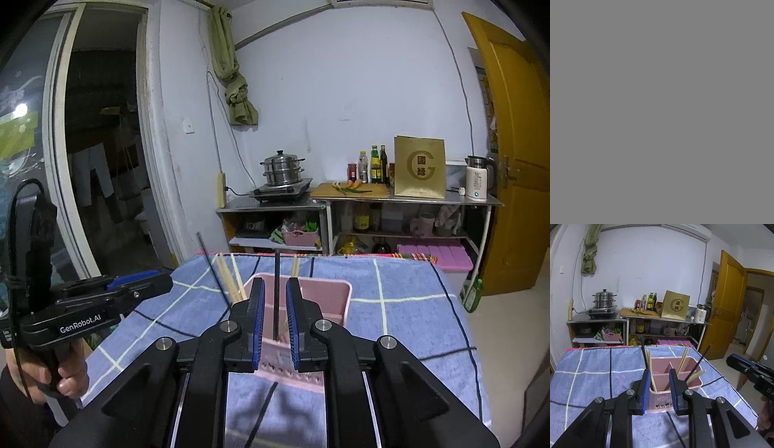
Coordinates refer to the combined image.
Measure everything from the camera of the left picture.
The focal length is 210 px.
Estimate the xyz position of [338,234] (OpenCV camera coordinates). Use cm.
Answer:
(43.6, 1.9, 138.4)

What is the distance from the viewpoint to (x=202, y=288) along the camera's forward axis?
0.534 metres

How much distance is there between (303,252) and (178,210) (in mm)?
829

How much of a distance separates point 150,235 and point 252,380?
2.256 metres

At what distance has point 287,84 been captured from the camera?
134.3cm

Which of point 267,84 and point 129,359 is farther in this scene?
point 267,84

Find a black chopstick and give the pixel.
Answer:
(276, 293)

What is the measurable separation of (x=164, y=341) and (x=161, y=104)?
1.325m

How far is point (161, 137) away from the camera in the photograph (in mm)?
1023

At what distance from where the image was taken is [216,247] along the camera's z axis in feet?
4.783

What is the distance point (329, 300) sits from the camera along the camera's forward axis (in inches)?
10.99

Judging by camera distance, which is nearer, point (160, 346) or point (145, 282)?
point (160, 346)

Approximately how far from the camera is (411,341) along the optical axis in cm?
27.0

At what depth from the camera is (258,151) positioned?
166.7 cm

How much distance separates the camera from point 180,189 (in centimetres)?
114.5

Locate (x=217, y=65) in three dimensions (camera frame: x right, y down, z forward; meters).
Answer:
(-0.420, -1.243, 1.185)

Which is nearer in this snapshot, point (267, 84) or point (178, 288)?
point (178, 288)

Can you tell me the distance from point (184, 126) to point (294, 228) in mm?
942
